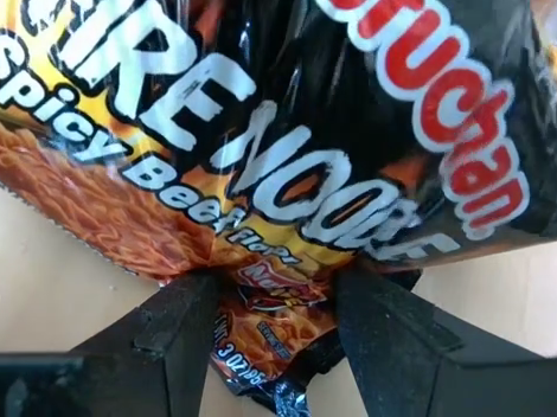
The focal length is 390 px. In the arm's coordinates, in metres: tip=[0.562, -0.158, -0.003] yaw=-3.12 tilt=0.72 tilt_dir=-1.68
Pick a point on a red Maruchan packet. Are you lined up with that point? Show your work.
Red Maruchan packet: pixel (271, 134)
Where the gripper would land, going straight down: (274, 274)
Error right in the picture ≈ -0.010 m
Error up in the picture ≈ 0.014 m
Picture right, in the arm's axes = (cos(yaw), sin(yaw)) = (cos(-3.12), sin(-3.12)) = (-1.000, -0.022)
Picture up, in the arm's axes = (-sin(yaw), cos(yaw)) = (0.022, -1.000)
Move = error right · picture right + error up · picture up = -0.010 · (-1.000, -0.022) + 0.014 · (0.022, -1.000) = (0.010, -0.014) m
New position = tip + move = (0.562, -0.158) + (0.010, -0.014) = (0.572, -0.172) m
Length of the move = √(0.010² + (-0.014)²) = 0.017 m
Lined up (within 0.02 m)? 0.017 < 0.02, so yes
